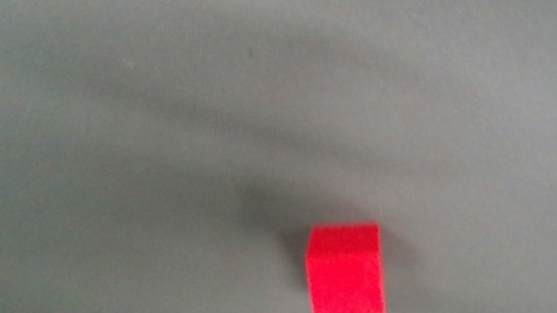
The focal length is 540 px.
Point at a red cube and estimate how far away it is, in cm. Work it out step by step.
Position in the image: (347, 273)
Edges: (307, 276), (383, 271)
Apparent size = √((383 - 307)² + (276 - 271)²) = 76 px
Physical size ≈ 3.6 cm
Depth = focal length × physical size / apparent size = 540 × 3.6 / 76 = 25.6 cm
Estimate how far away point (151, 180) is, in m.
0.280
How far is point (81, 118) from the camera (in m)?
0.273
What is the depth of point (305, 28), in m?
0.254
